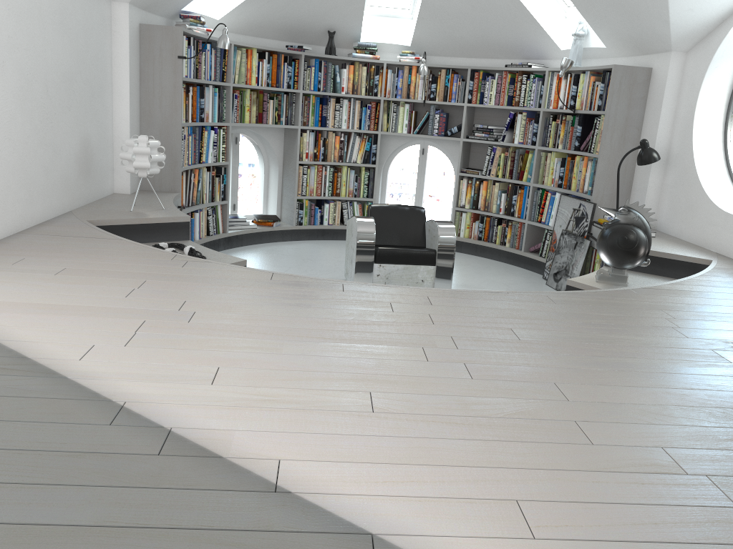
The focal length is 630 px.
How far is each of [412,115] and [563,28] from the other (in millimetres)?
1805

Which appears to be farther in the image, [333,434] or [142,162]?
[142,162]

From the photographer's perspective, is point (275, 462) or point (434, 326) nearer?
point (275, 462)

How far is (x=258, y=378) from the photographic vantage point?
6.38 ft

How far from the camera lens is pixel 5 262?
2.96 meters

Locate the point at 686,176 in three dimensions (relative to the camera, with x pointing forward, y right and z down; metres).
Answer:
(5.10, 2.57, -0.64)

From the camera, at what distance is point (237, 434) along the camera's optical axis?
63.3 inches

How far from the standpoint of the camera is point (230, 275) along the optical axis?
3.04 m

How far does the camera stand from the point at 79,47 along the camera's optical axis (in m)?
4.29

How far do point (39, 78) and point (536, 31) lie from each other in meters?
4.63

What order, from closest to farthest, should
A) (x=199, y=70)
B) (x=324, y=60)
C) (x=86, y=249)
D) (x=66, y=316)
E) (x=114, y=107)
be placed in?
1. (x=66, y=316)
2. (x=86, y=249)
3. (x=114, y=107)
4. (x=199, y=70)
5. (x=324, y=60)

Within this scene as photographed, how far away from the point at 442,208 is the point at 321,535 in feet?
104

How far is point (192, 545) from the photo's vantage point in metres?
1.20

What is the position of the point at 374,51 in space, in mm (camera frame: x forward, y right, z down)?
(6999, 91, -2250)

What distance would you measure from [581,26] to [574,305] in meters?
4.04

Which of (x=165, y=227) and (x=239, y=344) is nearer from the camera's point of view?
(x=239, y=344)

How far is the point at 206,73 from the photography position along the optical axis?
19.1 feet

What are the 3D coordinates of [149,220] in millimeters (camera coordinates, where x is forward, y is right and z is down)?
(4285, -1467, -236)

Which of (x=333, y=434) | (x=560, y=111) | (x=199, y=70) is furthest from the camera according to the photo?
(x=560, y=111)

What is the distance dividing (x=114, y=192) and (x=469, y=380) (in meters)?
4.05

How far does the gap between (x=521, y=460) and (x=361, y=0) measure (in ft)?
19.2

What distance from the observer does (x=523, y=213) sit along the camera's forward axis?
672 cm

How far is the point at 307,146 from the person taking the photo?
7038 mm
